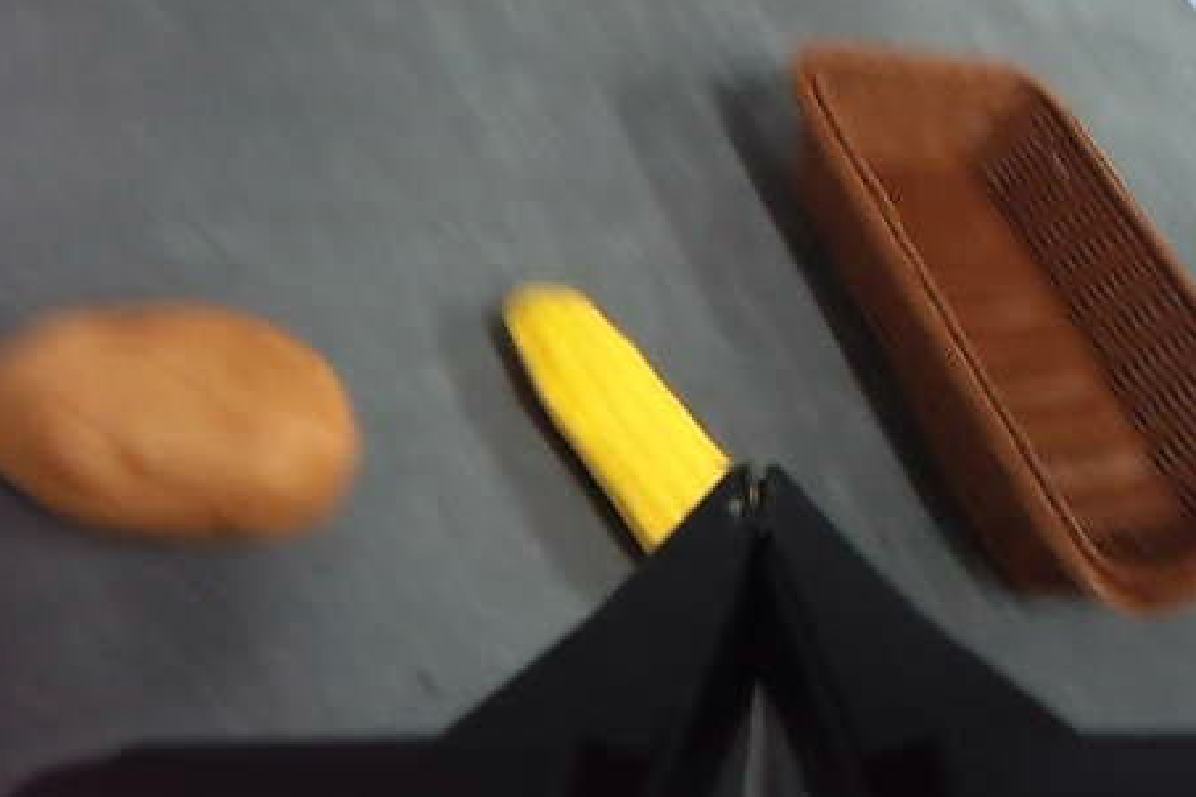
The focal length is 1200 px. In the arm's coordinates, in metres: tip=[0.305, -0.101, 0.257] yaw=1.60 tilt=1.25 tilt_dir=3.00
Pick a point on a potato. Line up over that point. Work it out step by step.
Potato: at (162, 418)
Spot straight below the gripper: below the image
Error right in the image ≈ -0.078 m
Error up in the image ≈ 0.122 m
Image right, in the arm's axes = (cos(yaw), sin(yaw)) = (cos(1.60), sin(1.60)) = (-0.029, 1.000)
Image up, in the arm's axes = (-sin(yaw), cos(yaw)) = (-1.000, -0.029)
Move = error right × image right + error up × image up = -0.078 × (-0.029, 1.000) + 0.122 × (-1.000, -0.029) = (-0.120, -0.082) m
Goal = tip + move = (0.305, -0.101) + (-0.120, -0.082) = (0.185, -0.183) m
Distance to move = √((-0.120)² + (-0.082)²) = 0.145 m
Lined up before moving (within 0.02 m)? 0.145 ≥ 0.02, so no
